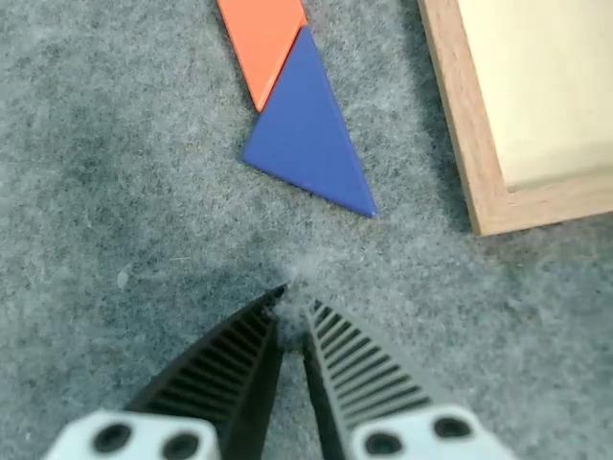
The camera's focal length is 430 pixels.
- Estimate, in the real 3D scene, the distance from the spot at pixel (572, 21) to the spot at pixel (535, 133). Report lengths in cm. Roughly is fine. Number only.
= 4
- Give the depth of the spot at pixel (343, 49) relative to the camera. Report lengths in cm. Roughly is fine. Number only.
= 15
- What's the depth to the spot at pixel (251, 297) (cm)? Roughly is fine. Number only.
= 14
- Tell me which of the spot at pixel (340, 364) and the spot at pixel (535, 133) sits nearer to the lens.
= spot at pixel (340, 364)
- Measure the straight-line distance from the spot at pixel (343, 49) to the spot at pixel (251, 290). Report lengths in cm. Roughly is fine. Number only.
= 9
- Is the spot at pixel (572, 21) at less than 28 cm from the camera?
= yes
